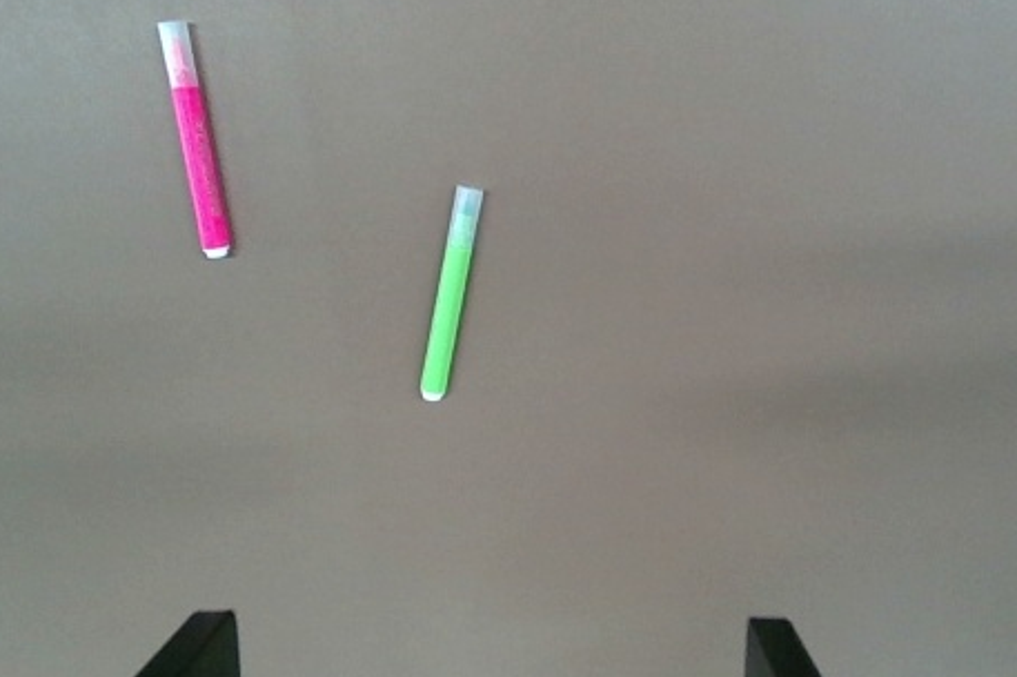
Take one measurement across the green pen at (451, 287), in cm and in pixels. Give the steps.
Physical size ≈ 13.3 cm
Edges: (431, 400), (470, 188)
Apparent size = √((470 − 431)² + (400 − 188)²) = 216 px
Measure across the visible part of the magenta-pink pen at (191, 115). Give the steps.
Physical size ≈ 13.3 cm
Edges: (173, 20), (219, 256)
Apparent size = √((219 − 173)² + (256 − 20)²) = 240 px
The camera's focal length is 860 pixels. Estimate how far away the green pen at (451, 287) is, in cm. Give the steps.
Distance = focal length × physical size ÷ apparent size = 860 × 13.3 ÷ 216 = 53.0 cm
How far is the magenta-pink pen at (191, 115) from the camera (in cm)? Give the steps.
Distance = focal length × physical size ÷ apparent size = 860 × 13.3 ÷ 240 = 47.7 cm
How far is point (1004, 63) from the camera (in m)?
0.489
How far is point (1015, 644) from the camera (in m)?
0.591
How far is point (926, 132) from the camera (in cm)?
49.9
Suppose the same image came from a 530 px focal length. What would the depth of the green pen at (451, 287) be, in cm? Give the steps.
Distance = focal length × physical size ÷ apparent size = 530 × 13.3 ÷ 216 = 32.6 cm
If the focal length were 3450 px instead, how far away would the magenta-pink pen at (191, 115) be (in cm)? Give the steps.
Distance = focal length × physical size ÷ apparent size = 3450 × 13.3 ÷ 240 = 191.2 cm
